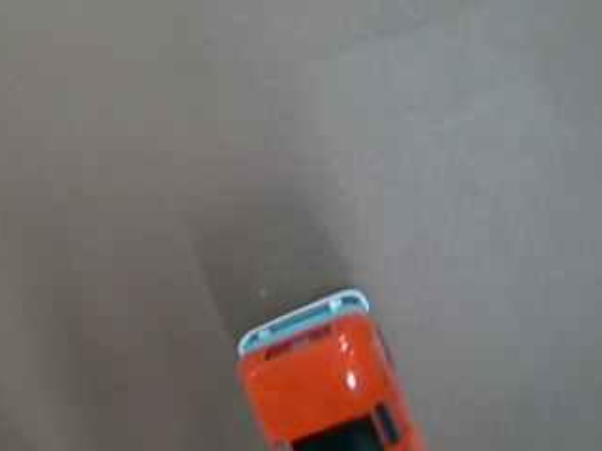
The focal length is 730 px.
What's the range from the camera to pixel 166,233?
Around 282 mm.
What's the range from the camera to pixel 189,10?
Around 279 mm.
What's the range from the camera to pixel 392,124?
Around 277 mm.
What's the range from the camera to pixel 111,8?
Around 280 mm.
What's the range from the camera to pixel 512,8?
Around 273 mm.
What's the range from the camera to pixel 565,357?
Around 276 mm.
